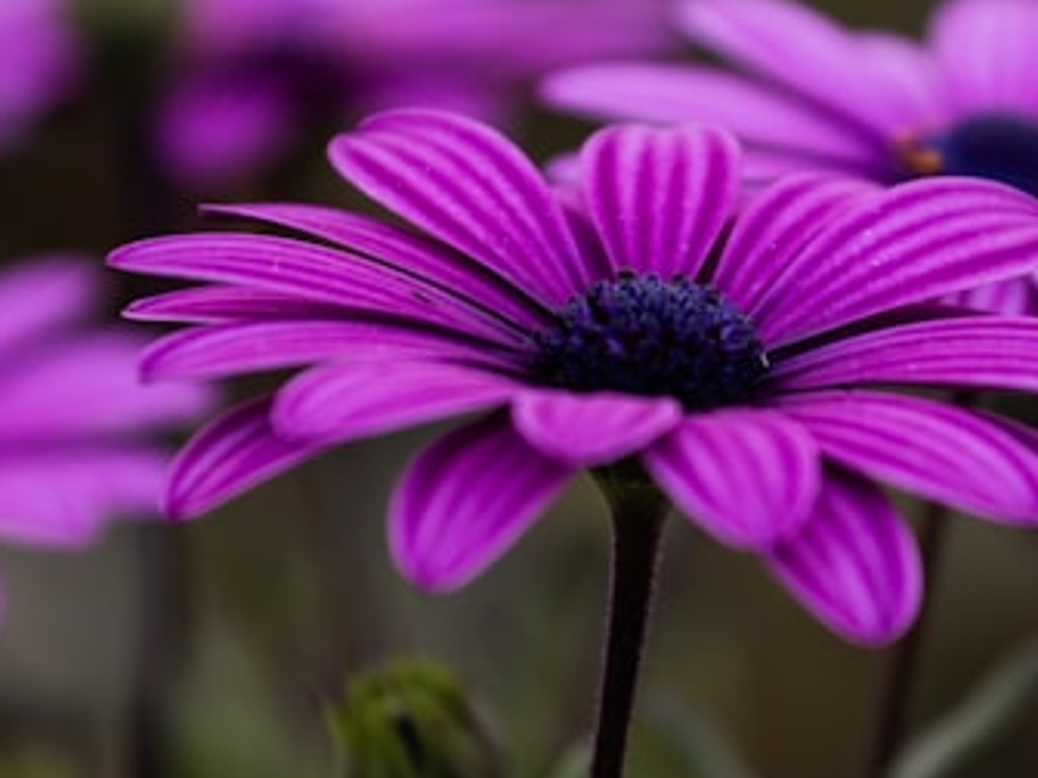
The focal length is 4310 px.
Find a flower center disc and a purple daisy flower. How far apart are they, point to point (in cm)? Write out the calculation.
Flower center disc: pixel (653, 344), depth ≈ 24.4 cm
Purple daisy flower: pixel (647, 353), depth ≈ 24.3 cm
Offset in the image plane ≈ 0.1 cm
Depth offset = 24.4 - 24.3 = 0.1 cm
Total distance = sqrt(offset in the image plane^2 + depth offset^2) = sqrt(0.1^2 + 0.1^2) = 0.1 cm
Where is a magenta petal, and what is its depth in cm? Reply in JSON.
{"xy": [993, 359], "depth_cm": 23.4}
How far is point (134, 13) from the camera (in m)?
0.316
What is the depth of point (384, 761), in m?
0.258
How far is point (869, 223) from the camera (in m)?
0.248
